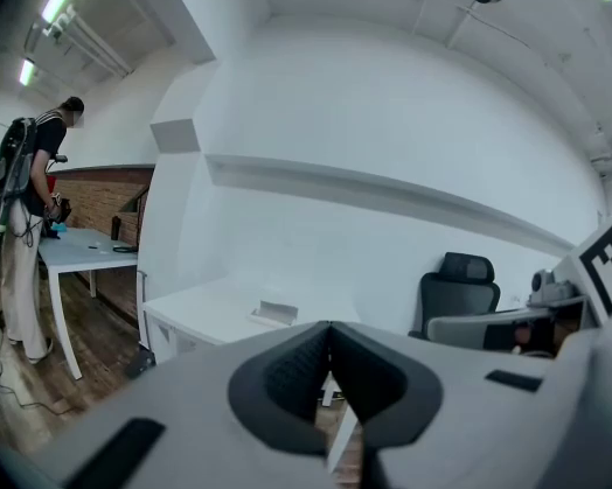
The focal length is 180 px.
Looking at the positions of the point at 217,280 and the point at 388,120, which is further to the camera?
the point at 217,280

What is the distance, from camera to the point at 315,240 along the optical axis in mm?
936

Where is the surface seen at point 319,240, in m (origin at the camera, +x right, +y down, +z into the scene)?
(0.071, -0.018, 0.933)

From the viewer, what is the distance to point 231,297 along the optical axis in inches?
29.43

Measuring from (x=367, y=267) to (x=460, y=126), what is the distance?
3.372 feet

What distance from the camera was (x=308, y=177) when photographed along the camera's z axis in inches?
36.51

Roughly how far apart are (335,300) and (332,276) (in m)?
0.14

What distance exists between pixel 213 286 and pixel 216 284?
43mm

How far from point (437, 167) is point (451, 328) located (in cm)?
94.6

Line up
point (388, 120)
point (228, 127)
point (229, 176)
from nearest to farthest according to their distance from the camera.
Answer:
point (388, 120) < point (228, 127) < point (229, 176)

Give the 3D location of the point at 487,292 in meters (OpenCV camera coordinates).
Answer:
(0.998, 0.289, 0.665)

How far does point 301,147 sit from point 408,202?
0.64m

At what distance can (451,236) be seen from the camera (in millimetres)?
829

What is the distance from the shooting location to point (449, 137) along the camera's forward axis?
683 millimetres

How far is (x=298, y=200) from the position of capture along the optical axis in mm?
939

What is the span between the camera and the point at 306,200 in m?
0.93

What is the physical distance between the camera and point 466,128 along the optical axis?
2.169ft

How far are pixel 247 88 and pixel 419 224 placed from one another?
1.30 meters

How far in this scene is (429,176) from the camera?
0.71 m

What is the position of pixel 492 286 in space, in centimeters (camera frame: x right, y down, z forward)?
(103.1, 25.8, 65.8)

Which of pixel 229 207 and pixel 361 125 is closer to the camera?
pixel 361 125

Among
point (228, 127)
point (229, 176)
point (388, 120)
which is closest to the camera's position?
point (388, 120)

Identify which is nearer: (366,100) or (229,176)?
(366,100)
